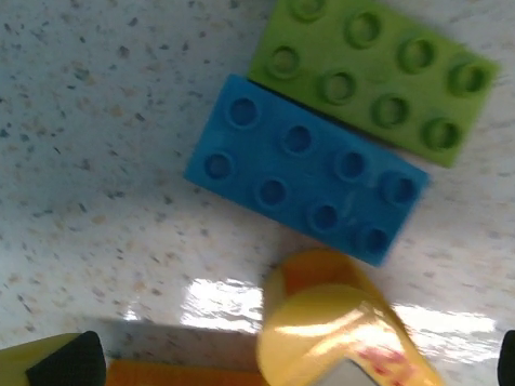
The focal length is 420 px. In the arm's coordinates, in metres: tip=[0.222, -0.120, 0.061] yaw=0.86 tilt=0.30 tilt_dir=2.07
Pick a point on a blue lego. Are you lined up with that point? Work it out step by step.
Blue lego: pixel (282, 162)
Where the gripper would land: (294, 315)
Gap right in the image ≈ -0.001 m
Gap up in the image ≈ 0.040 m
Image right, in the arm's axes = (cos(yaw), sin(yaw)) = (cos(0.86), sin(0.86)) = (0.652, 0.758)
Image up, in the arm's axes = (-sin(yaw), cos(yaw)) = (-0.758, 0.652)
Move = gap right × image right + gap up × image up = -0.001 × (0.652, 0.758) + 0.040 × (-0.758, 0.652) = (-0.031, 0.025) m
Target = tip + move = (0.222, -0.120) + (-0.031, 0.025) = (0.191, -0.095) m
Distance to move = √((-0.031)² + 0.025²) = 0.040 m
Lined up (within 0.02 m)? 0.040 ≥ 0.02, so no
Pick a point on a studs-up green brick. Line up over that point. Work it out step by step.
Studs-up green brick: pixel (338, 52)
Where the gripper would land: (294, 315)
Gap right in the image ≈ 0.014 m
Gap up in the image ≈ 0.068 m
Image right, in the arm's axes = (cos(yaw), sin(yaw)) = (cos(0.86), sin(0.86)) = (0.652, 0.758)
Image up, in the arm's axes = (-sin(yaw), cos(yaw)) = (-0.758, 0.652)
Move = gap right × image right + gap up × image up = 0.014 × (0.652, 0.758) + 0.068 × (-0.758, 0.652) = (-0.042, 0.055) m
Target = tip + move = (0.222, -0.120) + (-0.042, 0.055) = (0.180, -0.065) m
Distance to move = √((-0.042)² + 0.055²) = 0.069 m
Lined up before the move (within 0.02 m)? 0.069 ≥ 0.02, so no
